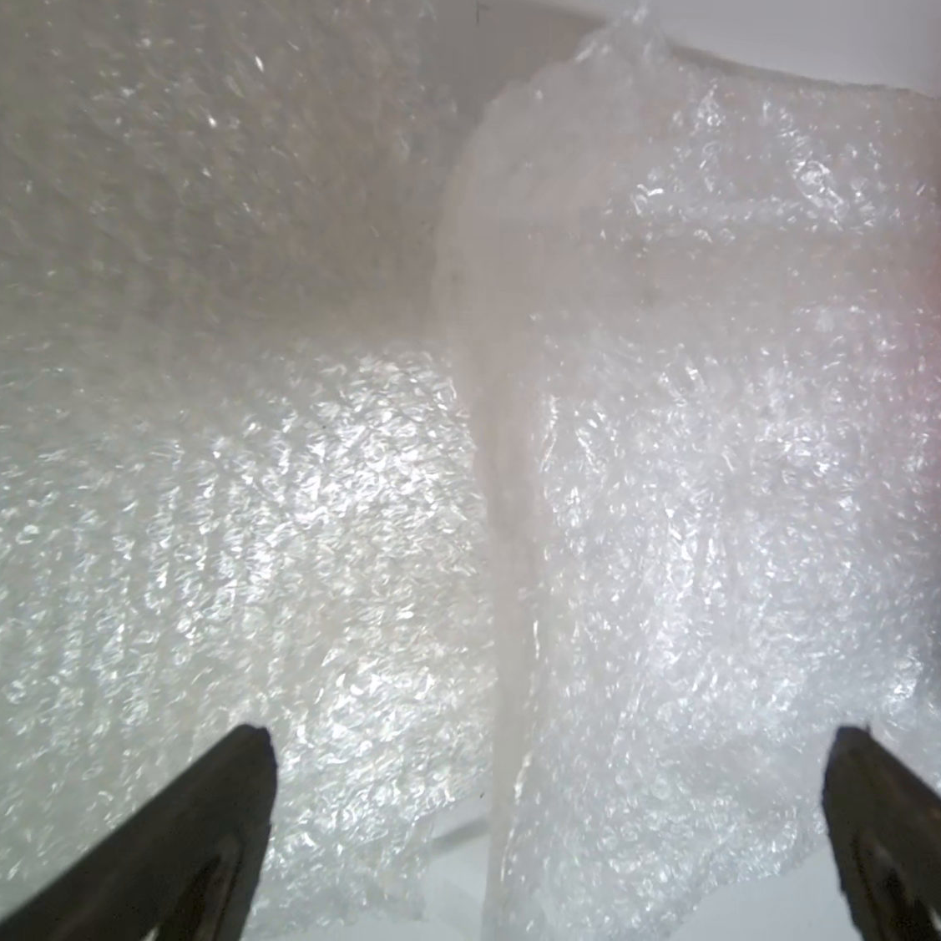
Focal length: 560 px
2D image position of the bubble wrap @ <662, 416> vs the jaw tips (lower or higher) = higher
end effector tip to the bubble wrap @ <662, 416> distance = 5.1 in
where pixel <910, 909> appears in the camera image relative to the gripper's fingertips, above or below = below
